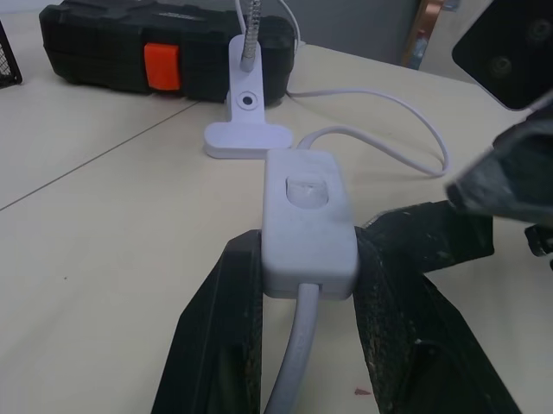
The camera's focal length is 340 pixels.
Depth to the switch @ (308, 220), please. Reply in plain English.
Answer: 8.8 centimeters from the camera.
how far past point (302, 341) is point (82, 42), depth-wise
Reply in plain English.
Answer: 23.0 centimeters, approximately.
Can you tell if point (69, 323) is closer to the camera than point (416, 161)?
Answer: yep
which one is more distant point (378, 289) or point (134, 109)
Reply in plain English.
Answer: Point (134, 109), I'd say.
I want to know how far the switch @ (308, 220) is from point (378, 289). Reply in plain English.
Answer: I'd say 2.5 centimeters.
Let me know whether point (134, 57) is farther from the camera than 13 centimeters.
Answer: yep
